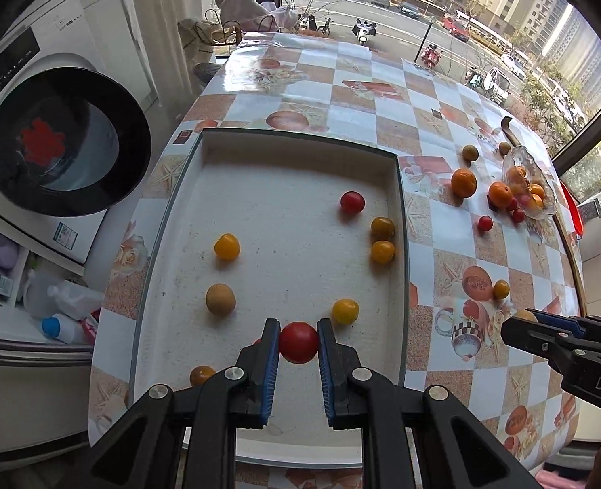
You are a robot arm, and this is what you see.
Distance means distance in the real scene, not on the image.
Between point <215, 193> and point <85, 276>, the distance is 0.92 m.
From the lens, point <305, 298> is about 0.21 m away.
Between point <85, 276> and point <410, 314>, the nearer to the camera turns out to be point <410, 314>.
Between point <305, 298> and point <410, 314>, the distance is 0.10 m.
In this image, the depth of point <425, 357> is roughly 0.20 m.
